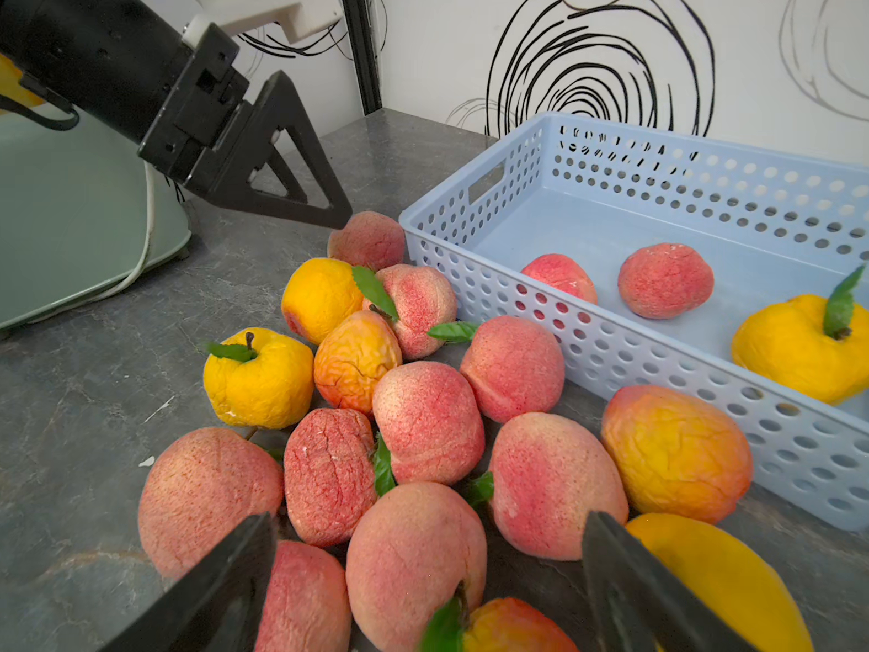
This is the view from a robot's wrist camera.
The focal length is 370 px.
how about the basket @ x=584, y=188, up or down from the gripper's centerline in the gripper cam?
The gripper should go up.
In this picture, how far from the camera is the basket?
About 434 mm.
Quick one: is the basket leftward of the tool tip?
No
Straight-line distance, gripper fingertips to the pink peach @ x=426, y=413?
Roughly 105 mm.
